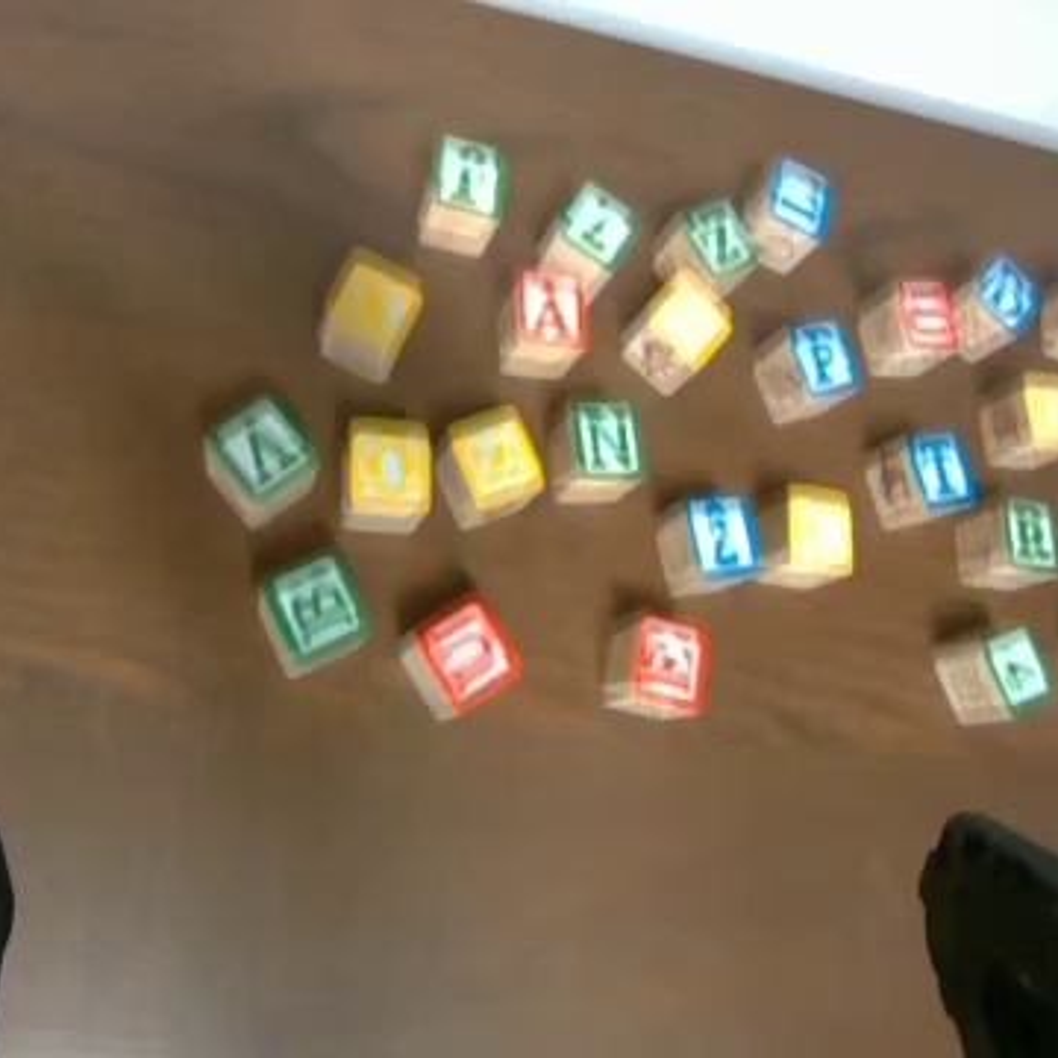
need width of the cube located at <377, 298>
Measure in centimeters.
It's about 3.3cm across.
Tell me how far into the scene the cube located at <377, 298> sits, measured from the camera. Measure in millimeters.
Depth: 376mm.
